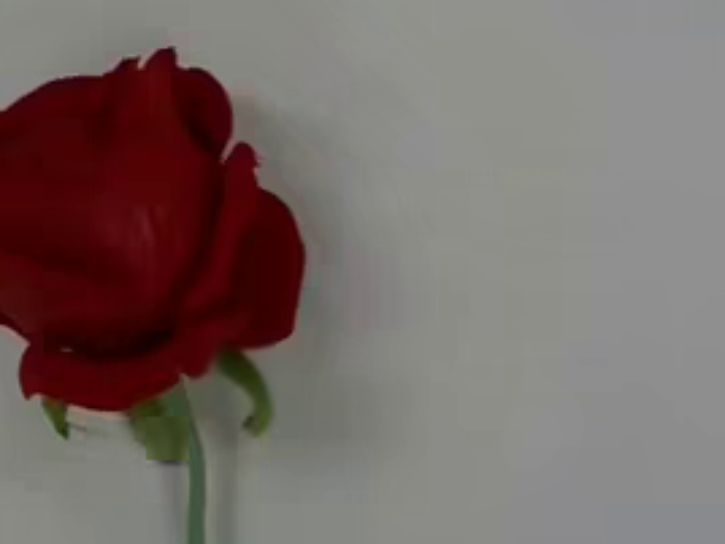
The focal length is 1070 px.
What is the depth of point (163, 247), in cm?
21.8
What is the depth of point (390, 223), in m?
0.266
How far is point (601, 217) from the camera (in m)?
0.256
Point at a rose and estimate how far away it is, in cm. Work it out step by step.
Pixel: (114, 225)
Endpoints: (19, 97), (161, 392)
Span in the image = √((161 - 19)² + (392 - 97)²) = 327 px
True span ≈ 7.2 cm
Depth = focal length × true span / span in the image = 1070 × 7.2 / 327 = 23.6 cm
